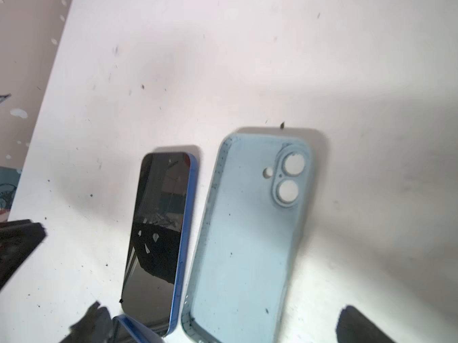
<question>Should you shift left or right to be lined up with the light blue phone case at (x=249, y=236)?
A: left
B: right</question>
<answer>B</answer>
<question>How far ahead along the tool axis is the light blue phone case at (x=249, y=236) from the TCP?
A: 7 centimeters
B: 13 centimeters</question>
<answer>A</answer>
